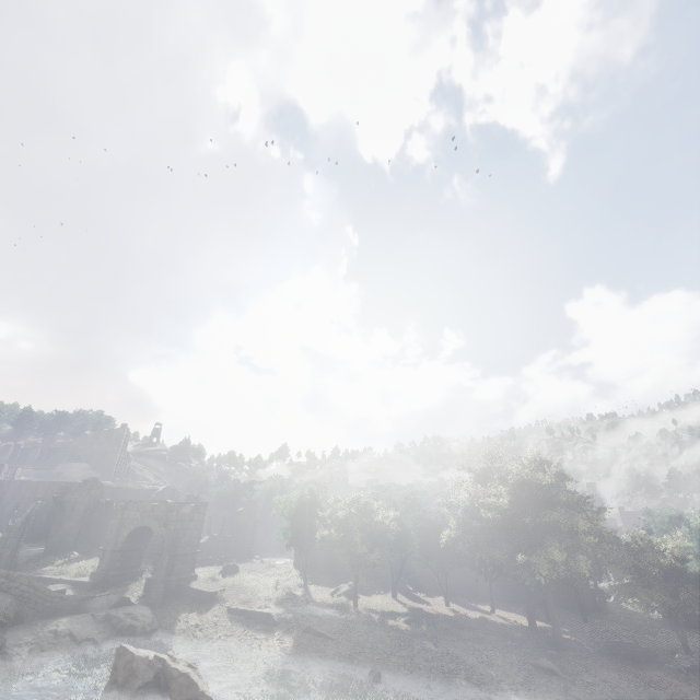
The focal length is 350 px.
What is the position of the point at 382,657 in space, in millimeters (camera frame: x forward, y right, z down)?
(20391, 1880, 17937)

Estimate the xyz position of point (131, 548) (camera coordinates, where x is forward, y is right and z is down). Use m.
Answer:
(29.66, -18.49, 16.82)

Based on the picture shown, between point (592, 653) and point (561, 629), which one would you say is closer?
point (592, 653)

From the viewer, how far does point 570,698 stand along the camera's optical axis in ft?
59.1

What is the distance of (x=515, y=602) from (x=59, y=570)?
137 ft

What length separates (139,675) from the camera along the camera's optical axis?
49.5 ft

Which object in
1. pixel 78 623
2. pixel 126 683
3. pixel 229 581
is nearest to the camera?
pixel 126 683

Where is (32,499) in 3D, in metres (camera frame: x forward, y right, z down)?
(42.41, -38.50, 18.09)

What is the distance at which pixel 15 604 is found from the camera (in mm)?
18344

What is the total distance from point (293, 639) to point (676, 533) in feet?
89.6

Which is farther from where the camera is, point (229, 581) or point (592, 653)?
point (229, 581)

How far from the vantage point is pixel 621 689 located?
19.0m

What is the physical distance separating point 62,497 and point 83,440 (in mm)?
53513

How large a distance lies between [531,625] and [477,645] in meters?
6.39

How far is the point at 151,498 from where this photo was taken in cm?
4766

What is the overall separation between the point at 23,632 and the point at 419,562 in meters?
27.8

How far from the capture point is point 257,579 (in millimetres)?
32344

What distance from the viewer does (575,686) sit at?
62.2ft

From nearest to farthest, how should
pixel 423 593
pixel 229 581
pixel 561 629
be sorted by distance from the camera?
pixel 561 629 → pixel 229 581 → pixel 423 593

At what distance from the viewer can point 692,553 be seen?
2508 cm

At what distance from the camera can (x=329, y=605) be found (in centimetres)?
2661

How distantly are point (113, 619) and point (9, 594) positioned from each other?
18.8 feet

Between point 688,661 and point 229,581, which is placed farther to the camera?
point 229,581
